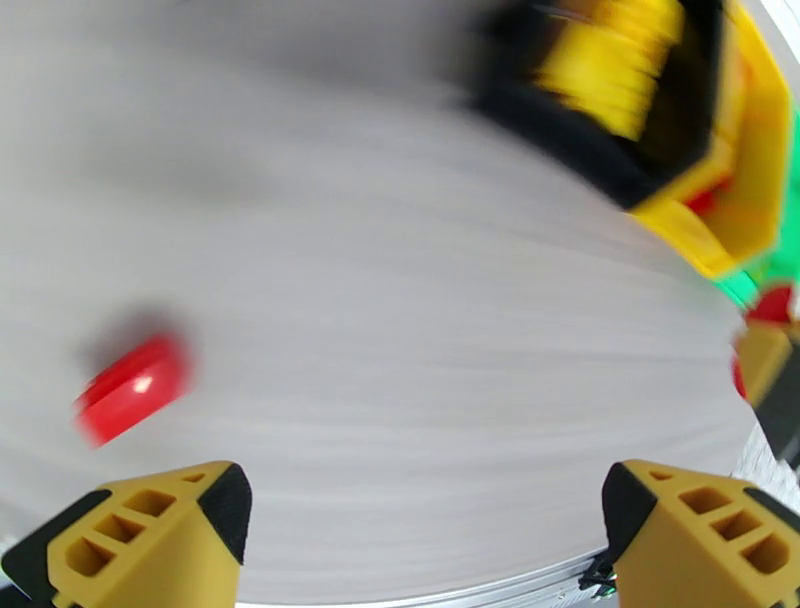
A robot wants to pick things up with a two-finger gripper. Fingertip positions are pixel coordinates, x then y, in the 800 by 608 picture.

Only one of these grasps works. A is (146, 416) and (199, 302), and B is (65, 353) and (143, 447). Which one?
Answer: B

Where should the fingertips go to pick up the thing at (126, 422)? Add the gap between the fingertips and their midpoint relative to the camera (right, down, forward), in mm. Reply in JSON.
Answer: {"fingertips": [[109, 340], [163, 416]], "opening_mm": 47, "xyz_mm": [-134, 41, 165]}

